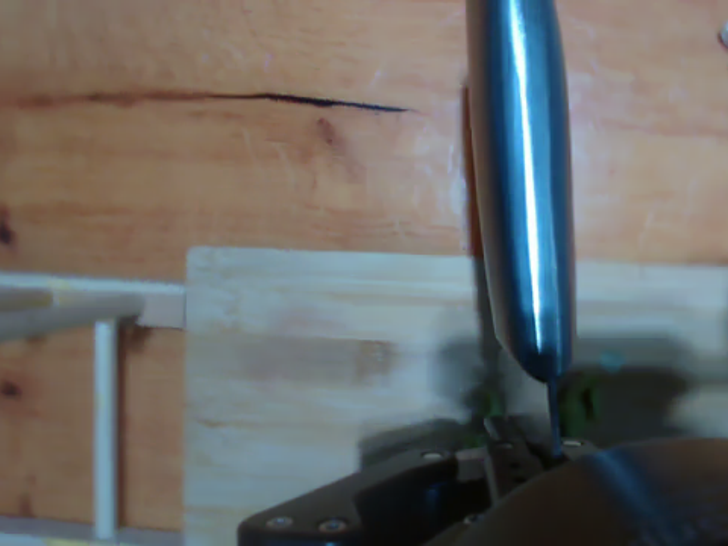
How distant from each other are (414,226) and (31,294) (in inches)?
6.82

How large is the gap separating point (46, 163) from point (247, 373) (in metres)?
0.139

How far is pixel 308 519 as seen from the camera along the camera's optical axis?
0.108 metres

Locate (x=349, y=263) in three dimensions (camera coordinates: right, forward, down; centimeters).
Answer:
(-0.6, 28.3, -0.4)

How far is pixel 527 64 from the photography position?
15.5cm

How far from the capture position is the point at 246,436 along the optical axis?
29.5 cm

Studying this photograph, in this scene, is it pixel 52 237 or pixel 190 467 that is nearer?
pixel 190 467

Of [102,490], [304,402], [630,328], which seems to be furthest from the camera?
[102,490]

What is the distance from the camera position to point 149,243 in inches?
12.55

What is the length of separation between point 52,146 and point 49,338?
0.294 ft

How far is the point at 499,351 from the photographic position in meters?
0.274

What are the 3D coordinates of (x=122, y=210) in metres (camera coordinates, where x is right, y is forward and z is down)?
(-0.110, 0.321, -0.029)

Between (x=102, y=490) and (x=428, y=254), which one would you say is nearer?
(x=428, y=254)

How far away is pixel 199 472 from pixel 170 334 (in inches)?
2.49

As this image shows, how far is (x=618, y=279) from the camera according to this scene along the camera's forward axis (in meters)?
0.266

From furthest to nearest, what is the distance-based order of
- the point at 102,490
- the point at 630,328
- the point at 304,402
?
1. the point at 102,490
2. the point at 304,402
3. the point at 630,328

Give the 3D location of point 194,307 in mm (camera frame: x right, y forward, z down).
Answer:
(-72, 297, 15)

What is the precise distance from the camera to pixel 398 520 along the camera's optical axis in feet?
0.406

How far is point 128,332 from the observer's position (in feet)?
1.059

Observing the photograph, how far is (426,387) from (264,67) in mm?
156

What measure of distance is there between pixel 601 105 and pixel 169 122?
189 mm

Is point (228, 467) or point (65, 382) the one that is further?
point (65, 382)

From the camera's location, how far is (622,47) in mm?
279
